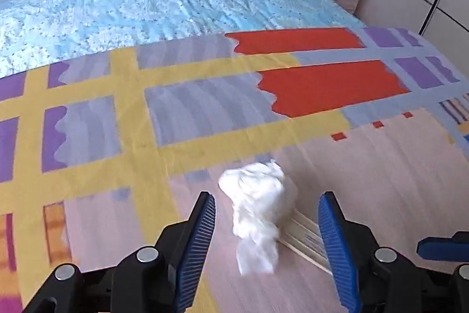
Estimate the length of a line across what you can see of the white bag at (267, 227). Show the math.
Actual span ≈ 5.9 cm
Opposite edges: (252, 163), (276, 264)
Apparent span = sqrt((276 - 252)^2 + (264 - 163)^2) = 104 px
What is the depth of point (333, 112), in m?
0.25
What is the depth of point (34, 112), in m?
0.18
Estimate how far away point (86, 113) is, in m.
0.19
